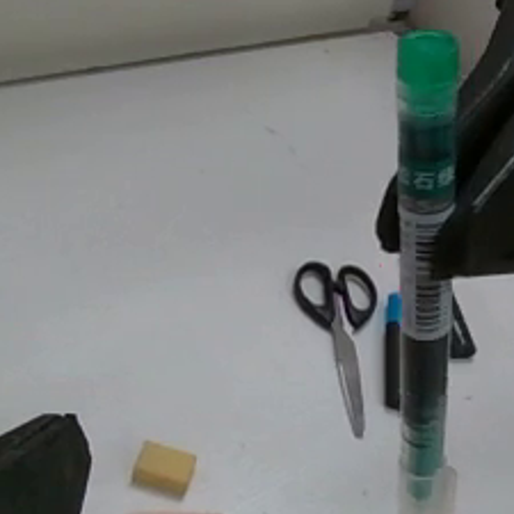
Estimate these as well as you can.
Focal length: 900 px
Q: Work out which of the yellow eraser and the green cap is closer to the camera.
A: The green cap
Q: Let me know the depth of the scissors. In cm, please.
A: About 67.4 cm
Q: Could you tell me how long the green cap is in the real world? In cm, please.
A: About 1.3 cm
